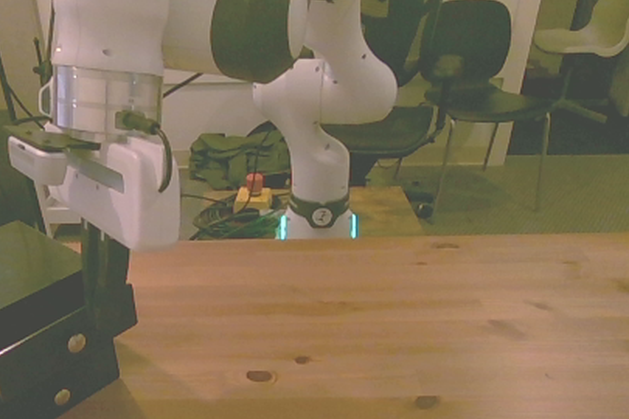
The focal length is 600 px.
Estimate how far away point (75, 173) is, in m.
0.520
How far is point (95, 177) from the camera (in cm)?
48.7
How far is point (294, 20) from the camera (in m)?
0.476
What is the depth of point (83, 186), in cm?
50.9
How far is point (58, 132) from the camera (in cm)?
51.2
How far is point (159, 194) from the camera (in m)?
0.433
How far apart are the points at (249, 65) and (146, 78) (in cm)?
8.7
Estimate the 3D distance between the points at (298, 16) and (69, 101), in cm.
19.4
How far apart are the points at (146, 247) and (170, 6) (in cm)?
20.2
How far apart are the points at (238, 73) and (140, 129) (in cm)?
11.5
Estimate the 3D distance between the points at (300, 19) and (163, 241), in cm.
21.3
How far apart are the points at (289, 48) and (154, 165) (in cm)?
15.7
